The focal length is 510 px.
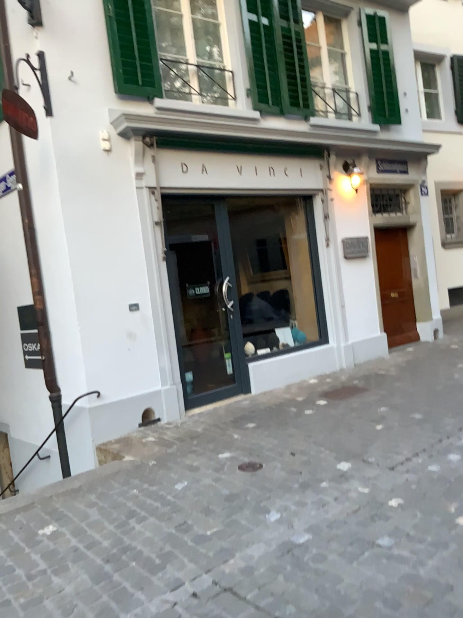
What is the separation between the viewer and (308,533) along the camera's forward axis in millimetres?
2789

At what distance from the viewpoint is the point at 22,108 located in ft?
13.7

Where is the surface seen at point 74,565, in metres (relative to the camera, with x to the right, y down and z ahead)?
(-0.83, 1.40, 2.74)

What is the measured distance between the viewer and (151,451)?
14.4 feet

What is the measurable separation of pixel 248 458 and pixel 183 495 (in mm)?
713

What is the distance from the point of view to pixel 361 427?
442 centimetres

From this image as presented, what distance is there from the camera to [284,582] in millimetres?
2379

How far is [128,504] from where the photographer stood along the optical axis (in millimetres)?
3389

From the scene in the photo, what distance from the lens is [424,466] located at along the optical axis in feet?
11.3

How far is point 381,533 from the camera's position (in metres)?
2.67

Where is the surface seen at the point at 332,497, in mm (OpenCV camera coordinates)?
(634, 1206, 3188)

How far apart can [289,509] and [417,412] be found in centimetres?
199

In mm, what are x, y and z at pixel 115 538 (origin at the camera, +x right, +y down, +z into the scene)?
(-662, 1361, 2971)

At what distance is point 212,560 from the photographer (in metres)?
2.65
